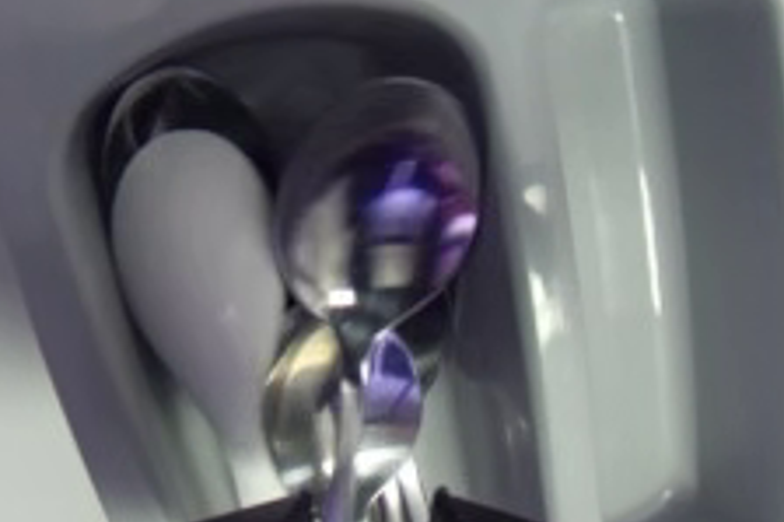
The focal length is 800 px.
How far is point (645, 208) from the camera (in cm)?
14.6
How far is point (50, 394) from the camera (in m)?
0.14
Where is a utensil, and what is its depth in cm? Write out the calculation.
Location: (190, 215)
Endpoints: (177, 131), (224, 450)
Size in the image = sqrt((224 - 177)^2 + (450 - 131)^2) = 322 px
Real size: about 4.7 cm
Depth = focal length * real size / size in the image = 800 * 4.7 / 322 = 11.7 cm
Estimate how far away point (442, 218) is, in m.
0.10
